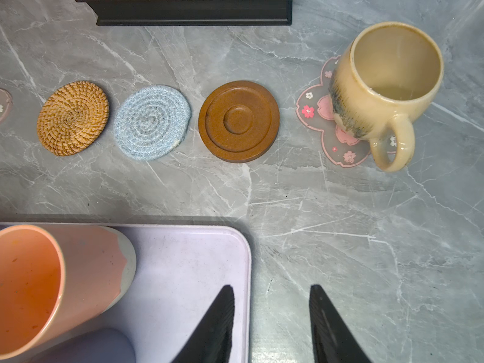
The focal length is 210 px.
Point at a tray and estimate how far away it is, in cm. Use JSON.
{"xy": [191, 259], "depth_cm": 24.6}
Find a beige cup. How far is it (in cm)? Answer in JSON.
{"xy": [385, 84], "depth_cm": 25.9}
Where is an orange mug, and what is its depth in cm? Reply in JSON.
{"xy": [32, 273], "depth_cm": 20.4}
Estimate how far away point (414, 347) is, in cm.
21.9
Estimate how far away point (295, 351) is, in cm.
22.4
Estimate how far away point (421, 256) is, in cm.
23.8
